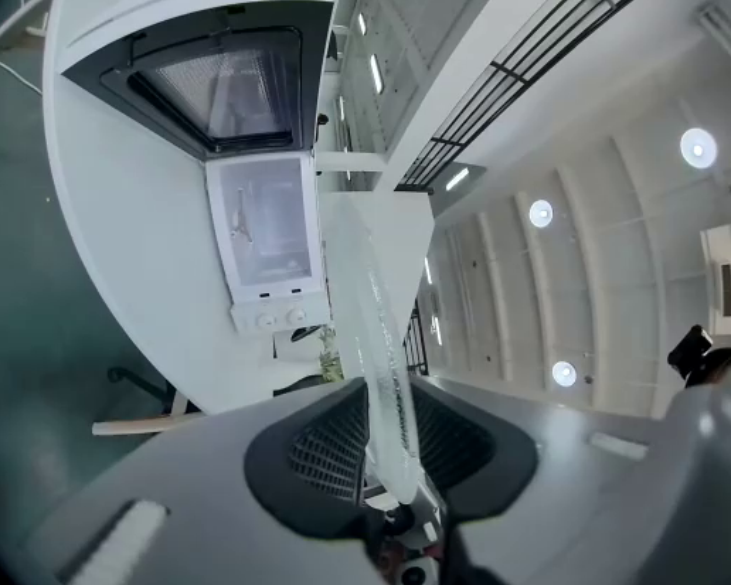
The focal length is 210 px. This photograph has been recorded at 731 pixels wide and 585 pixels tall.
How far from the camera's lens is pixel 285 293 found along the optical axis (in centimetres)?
51.8

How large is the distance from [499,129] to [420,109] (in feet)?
4.71

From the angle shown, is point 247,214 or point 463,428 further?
point 247,214

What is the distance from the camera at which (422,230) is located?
3.98 m

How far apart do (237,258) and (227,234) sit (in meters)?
0.06

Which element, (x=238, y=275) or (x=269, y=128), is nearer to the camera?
(x=269, y=128)

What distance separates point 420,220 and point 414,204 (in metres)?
0.35

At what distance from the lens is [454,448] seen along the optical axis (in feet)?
0.22

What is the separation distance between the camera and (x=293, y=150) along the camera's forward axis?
0.38 metres

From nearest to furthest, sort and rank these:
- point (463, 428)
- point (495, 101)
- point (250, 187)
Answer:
point (463, 428) → point (250, 187) → point (495, 101)

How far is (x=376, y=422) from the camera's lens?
10.7cm

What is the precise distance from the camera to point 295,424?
0.07 m

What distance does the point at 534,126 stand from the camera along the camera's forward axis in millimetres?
2066

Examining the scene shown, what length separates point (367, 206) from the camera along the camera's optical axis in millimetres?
3723

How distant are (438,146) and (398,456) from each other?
3897 mm

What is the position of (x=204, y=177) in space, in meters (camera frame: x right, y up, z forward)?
(-0.353, 0.239, 0.375)

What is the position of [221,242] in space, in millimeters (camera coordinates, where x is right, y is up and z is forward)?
(-328, 108, 440)
